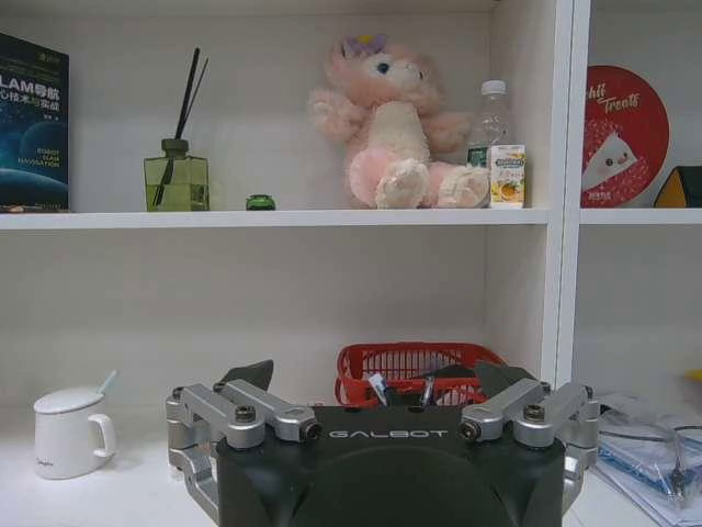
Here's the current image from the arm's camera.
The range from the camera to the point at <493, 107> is 0.607 metres.
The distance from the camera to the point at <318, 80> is 0.719 metres.
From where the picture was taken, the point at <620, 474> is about 0.538 metres away.
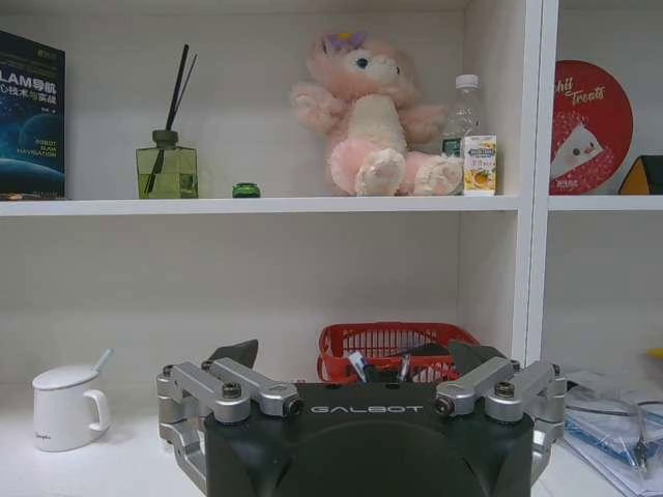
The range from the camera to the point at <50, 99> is 0.683 metres.
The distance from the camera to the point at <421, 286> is 0.764 metres.
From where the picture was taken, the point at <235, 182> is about 0.707 metres away.
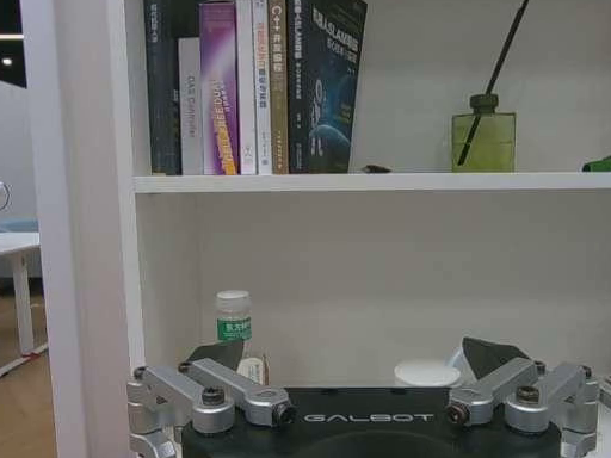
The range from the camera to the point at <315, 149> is 0.594 metres.
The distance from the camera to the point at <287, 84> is 0.559 metres.
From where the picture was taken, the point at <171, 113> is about 0.589 metres away.
